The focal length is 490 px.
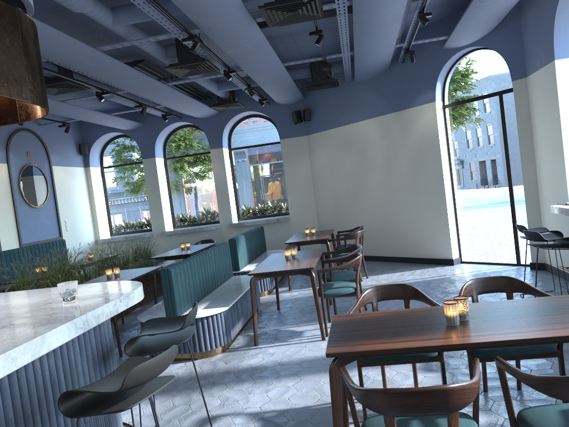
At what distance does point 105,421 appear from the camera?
2.85 m

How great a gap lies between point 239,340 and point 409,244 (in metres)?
4.41

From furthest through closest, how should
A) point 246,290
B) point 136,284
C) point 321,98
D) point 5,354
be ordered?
point 321,98 > point 246,290 > point 136,284 > point 5,354

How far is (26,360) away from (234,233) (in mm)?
9088

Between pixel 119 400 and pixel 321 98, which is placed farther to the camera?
pixel 321 98

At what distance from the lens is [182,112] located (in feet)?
34.4

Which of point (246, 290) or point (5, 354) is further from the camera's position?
point (246, 290)

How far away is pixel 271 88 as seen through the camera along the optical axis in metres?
8.74

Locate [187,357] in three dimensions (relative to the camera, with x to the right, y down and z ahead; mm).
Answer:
(-974, 1443, 4949)

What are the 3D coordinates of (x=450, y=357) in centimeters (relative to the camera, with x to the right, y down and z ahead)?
(139, 121, 413)

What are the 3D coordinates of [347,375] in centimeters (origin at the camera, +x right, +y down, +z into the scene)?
(28, 72, 219)

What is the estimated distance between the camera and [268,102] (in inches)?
412

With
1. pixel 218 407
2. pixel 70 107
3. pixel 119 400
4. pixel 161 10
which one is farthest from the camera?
pixel 70 107

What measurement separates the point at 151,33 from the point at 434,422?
6146 millimetres

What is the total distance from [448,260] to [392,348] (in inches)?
244

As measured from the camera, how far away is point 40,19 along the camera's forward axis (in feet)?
18.9

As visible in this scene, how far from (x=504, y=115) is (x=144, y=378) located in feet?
22.4

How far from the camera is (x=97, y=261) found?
835 cm

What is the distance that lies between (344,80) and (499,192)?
369cm

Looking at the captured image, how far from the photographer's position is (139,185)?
11.8 m

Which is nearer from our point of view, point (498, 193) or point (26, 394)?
point (26, 394)

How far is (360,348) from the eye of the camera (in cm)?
240

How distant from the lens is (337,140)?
32.5 feet
